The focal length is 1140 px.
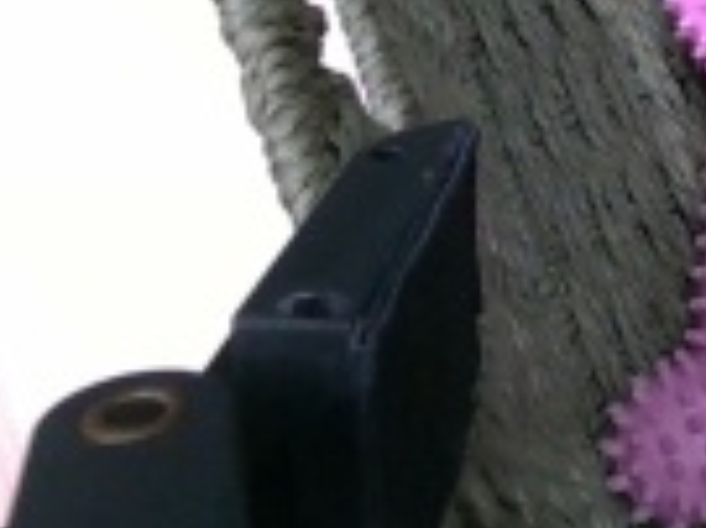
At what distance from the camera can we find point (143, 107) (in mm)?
283

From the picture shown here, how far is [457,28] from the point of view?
0.246 meters

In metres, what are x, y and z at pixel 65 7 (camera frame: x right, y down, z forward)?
(-0.067, -0.063, 0.294)

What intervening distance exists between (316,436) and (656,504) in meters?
0.139

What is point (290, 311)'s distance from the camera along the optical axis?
7.7 cm

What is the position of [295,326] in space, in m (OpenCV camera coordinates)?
(-0.003, 0.004, 0.075)

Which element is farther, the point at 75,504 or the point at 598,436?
the point at 598,436

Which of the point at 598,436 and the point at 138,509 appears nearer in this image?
the point at 138,509

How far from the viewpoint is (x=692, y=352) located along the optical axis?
20.3 centimetres

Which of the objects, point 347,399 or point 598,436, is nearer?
point 347,399

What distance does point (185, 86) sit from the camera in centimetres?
27.9

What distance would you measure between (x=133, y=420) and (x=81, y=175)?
0.220 m

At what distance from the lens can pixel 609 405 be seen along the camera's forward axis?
0.746 feet

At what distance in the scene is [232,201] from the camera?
272 millimetres

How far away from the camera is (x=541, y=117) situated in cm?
23.8

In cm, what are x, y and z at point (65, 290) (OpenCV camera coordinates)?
(-6.3, 0.5, 28.8)

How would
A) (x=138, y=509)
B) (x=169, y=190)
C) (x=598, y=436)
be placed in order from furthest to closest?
(x=169, y=190)
(x=598, y=436)
(x=138, y=509)

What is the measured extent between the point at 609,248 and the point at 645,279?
10 millimetres

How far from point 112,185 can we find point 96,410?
215 millimetres

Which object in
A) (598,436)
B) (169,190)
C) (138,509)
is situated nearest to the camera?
(138,509)

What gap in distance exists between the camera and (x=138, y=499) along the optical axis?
0.220ft

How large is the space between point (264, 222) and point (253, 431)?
19.3cm
